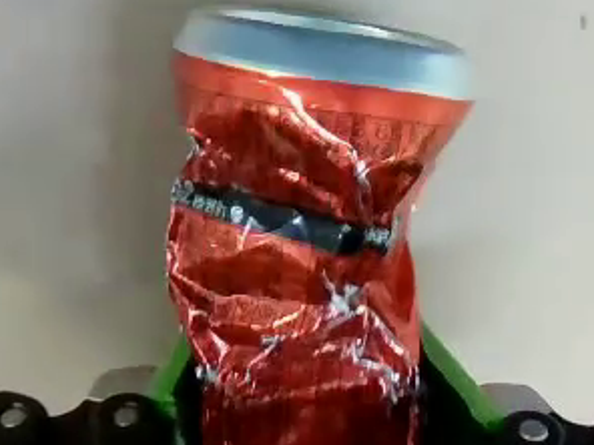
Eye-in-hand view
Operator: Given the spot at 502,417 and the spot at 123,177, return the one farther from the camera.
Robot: The spot at 123,177.
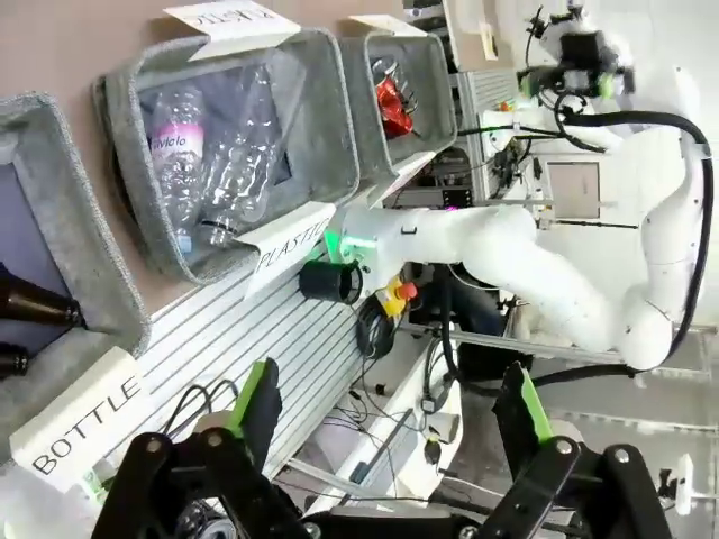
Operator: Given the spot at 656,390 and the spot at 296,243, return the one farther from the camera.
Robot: The spot at 656,390.
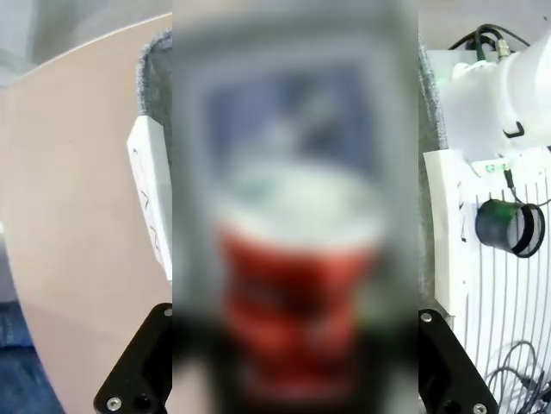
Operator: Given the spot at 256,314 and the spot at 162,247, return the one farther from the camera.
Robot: The spot at 162,247.
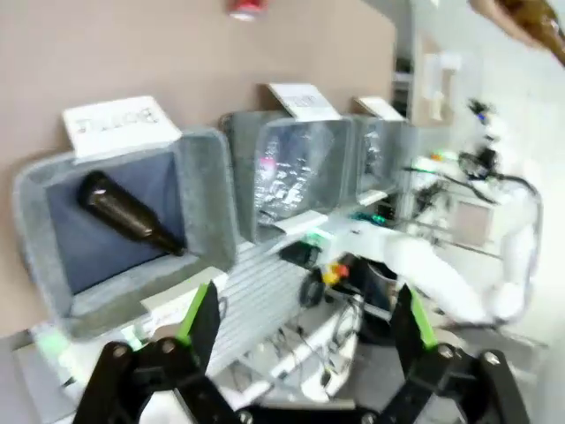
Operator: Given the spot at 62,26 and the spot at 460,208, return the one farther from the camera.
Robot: The spot at 460,208.
